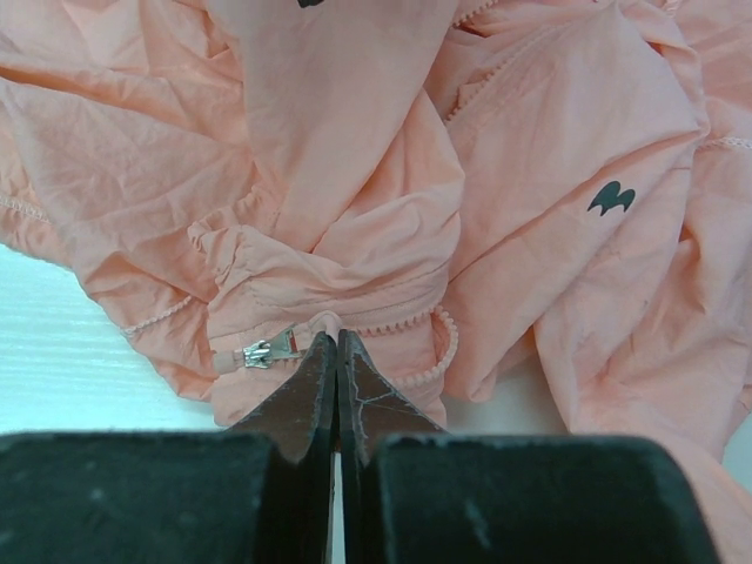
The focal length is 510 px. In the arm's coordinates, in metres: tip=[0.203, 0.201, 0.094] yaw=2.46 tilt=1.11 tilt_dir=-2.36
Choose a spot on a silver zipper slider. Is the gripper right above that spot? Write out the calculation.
Silver zipper slider: at (277, 349)
Spot straight below the gripper: (298, 358)
Offset right in the image: about -0.014 m
Offset up in the image: about 0.000 m
Image right, in the arm's axes = (cos(yaw), sin(yaw)) = (cos(2.46), sin(2.46)) = (-0.777, 0.630)
Image up, in the arm's axes = (-sin(yaw), cos(yaw)) = (-0.630, -0.777)
Move = offset right * image right + offset up * image up = -0.014 * (-0.777, 0.630) + 0.000 * (-0.630, -0.777) = (0.011, -0.009) m
Target = tip + move = (0.203, 0.201) + (0.011, -0.009) = (0.214, 0.192) m
Distance to move = sqrt(0.011^2 + (-0.009)^2) = 0.014 m
Lined up (within 0.02 m)? 0.014 < 0.02, so yes
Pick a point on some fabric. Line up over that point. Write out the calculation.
Fabric: at (437, 169)
Spot straight below the gripper: (298, 358)
Offset right in the image: about 0.046 m
Offset up in the image: about 0.071 m
Image right, in the arm's axes = (cos(yaw), sin(yaw)) = (cos(2.46), sin(2.46)) = (-0.777, 0.630)
Image up, in the arm's axes = (-sin(yaw), cos(yaw)) = (-0.630, -0.777)
Move = offset right * image right + offset up * image up = 0.046 * (-0.777, 0.630) + 0.071 * (-0.630, -0.777) = (-0.080, -0.026) m
Target = tip + move = (0.203, 0.201) + (-0.080, -0.026) = (0.123, 0.175) m
Distance to move = sqrt((-0.080)^2 + (-0.026)^2) = 0.084 m
Lined up before moving (within 0.02 m)? 0.084 >= 0.02, so no
